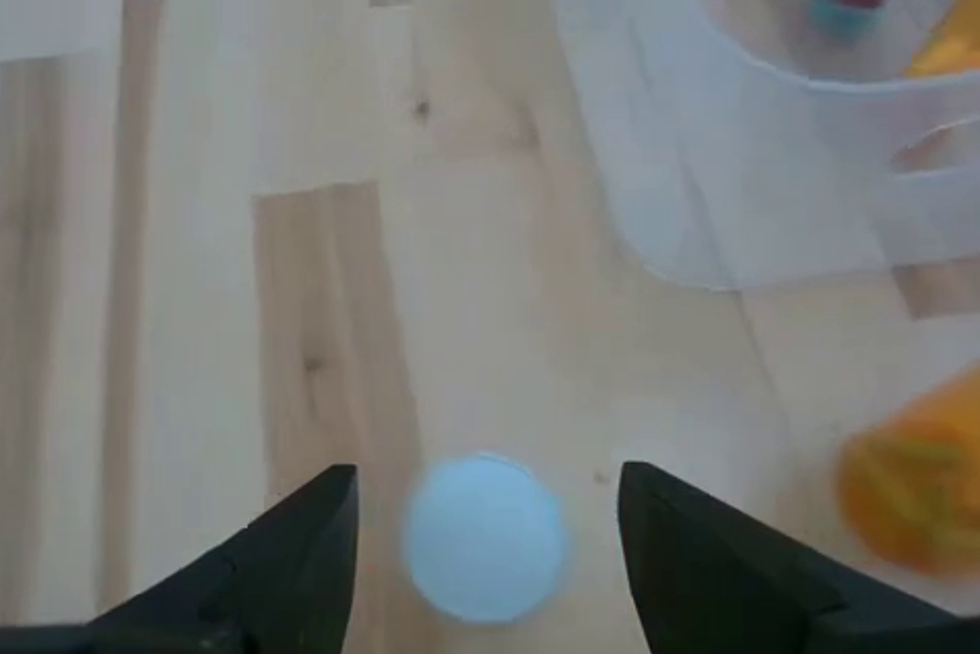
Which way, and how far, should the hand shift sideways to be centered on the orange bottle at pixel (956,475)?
Seen from the wrist camera, the orange bottle at pixel (956,475) is offset from the fingertips by 92 millimetres to the right.

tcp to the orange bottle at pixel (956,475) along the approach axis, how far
In the pointing direction, the distance still to close between the jaws and the orange bottle at pixel (956,475) is 15 millimetres.

